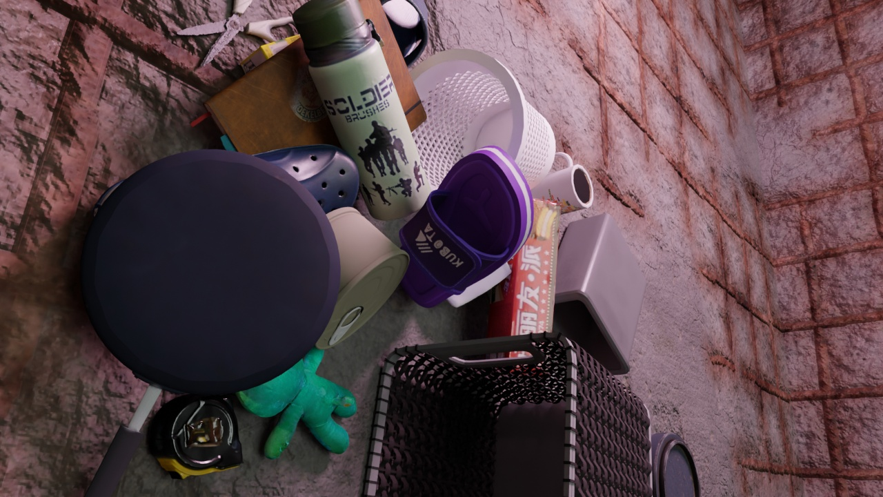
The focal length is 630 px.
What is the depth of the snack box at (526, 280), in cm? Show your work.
Edge pixels: (536, 199), (528, 334)
Physical size ≈ 18.7 cm
Size in the image = √((536 − 528)² + (334 − 199)²) = 135 px
Distance = focal length × physical size / size in the image = 630 × 18.7 / 135 = 87.3 cm
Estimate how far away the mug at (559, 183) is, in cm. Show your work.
Edge pixels: (546, 175), (591, 205)
Physical size ≈ 9.3 cm
Size in the image = √((591 − 546)² + (205 − 175)²) = 54 px
Distance = focal length × physical size / size in the image = 630 × 9.3 / 54 = 108.5 cm
